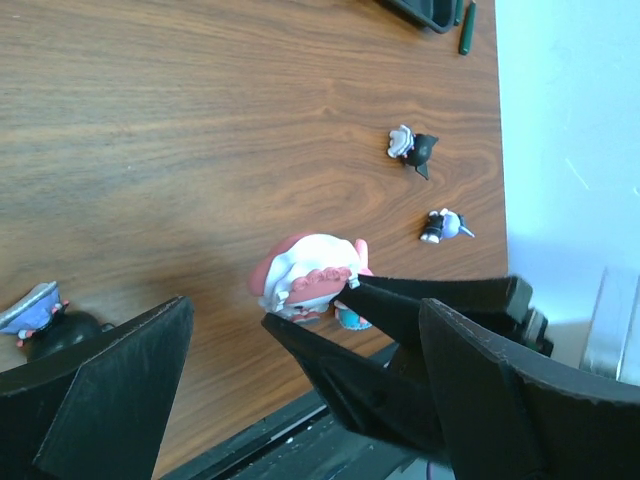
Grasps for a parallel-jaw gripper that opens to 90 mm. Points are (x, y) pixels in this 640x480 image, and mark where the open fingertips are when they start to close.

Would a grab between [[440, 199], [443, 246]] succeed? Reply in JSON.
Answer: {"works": true}

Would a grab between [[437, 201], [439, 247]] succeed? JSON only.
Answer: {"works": true}

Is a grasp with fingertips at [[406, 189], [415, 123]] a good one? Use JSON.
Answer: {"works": true}

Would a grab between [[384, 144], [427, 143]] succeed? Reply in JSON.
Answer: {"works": true}

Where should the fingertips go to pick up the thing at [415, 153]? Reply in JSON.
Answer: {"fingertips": [[400, 176], [410, 123]]}

